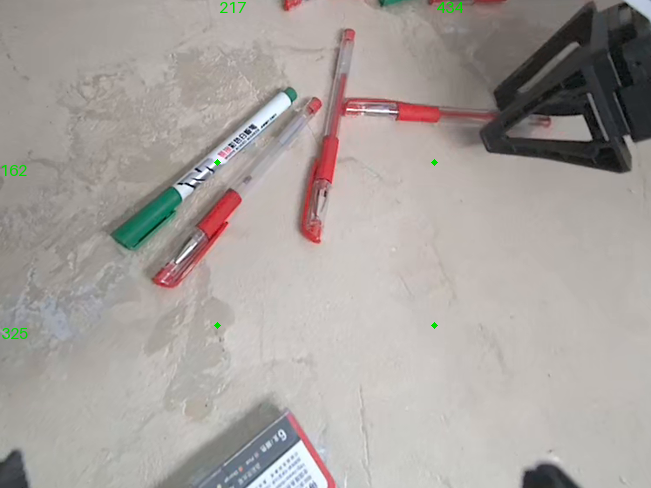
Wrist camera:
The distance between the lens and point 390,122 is 15 in.
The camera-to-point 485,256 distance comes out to 15 in.
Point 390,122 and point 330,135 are 2 in apart.
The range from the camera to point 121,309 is 12 in.
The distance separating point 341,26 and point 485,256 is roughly 7 in.
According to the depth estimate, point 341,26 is 16 in from the camera.
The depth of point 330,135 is 14 in.
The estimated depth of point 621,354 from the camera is 15 in.
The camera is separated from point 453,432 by 13 in.
